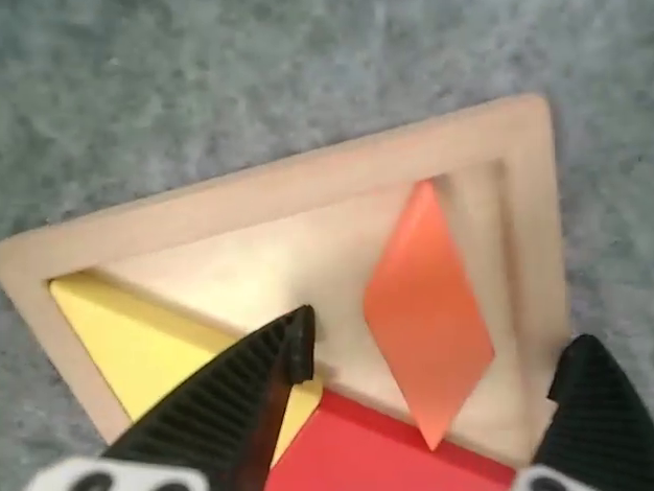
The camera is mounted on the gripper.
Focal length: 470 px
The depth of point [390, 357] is 13.4 centimeters.
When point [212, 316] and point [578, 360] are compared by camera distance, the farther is point [212, 316].
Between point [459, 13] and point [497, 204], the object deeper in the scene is point [497, 204].
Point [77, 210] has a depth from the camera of 11.8 centimeters.
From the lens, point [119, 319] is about 12.6 centimeters away.
